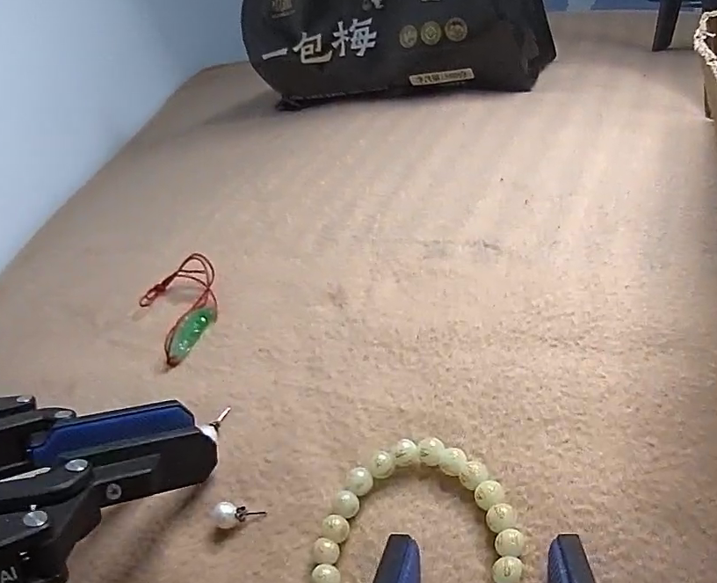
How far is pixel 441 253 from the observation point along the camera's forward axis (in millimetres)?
215

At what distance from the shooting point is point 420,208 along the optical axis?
0.246 meters

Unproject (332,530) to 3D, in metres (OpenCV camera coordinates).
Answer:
(-0.009, 0.063, 0.136)

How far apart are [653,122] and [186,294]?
257 mm

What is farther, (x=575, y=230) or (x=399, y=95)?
(x=399, y=95)

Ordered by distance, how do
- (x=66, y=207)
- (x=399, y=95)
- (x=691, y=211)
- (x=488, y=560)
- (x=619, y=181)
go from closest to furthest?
(x=488, y=560), (x=691, y=211), (x=619, y=181), (x=399, y=95), (x=66, y=207)

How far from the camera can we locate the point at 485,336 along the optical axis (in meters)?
0.172

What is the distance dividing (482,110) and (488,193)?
0.103 metres

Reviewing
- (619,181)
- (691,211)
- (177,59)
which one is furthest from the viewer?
(177,59)

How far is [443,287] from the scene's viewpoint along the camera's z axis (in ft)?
0.649

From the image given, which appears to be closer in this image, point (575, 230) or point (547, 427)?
point (547, 427)

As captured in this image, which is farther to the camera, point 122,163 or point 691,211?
point 122,163

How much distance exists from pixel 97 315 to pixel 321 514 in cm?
22.2

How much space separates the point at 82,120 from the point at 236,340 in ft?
1.638

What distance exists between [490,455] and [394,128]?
0.245 m

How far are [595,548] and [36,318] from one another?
383 millimetres

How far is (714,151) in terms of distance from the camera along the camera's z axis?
213mm

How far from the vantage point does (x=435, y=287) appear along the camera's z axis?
20.0cm

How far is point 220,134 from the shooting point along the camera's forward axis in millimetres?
467

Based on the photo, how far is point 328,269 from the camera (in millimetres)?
235

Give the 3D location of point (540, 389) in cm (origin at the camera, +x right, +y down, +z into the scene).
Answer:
(5.2, 2.8, 14.8)

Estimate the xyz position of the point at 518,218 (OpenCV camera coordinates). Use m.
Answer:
(0.064, -0.031, 0.216)

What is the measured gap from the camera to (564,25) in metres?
0.426
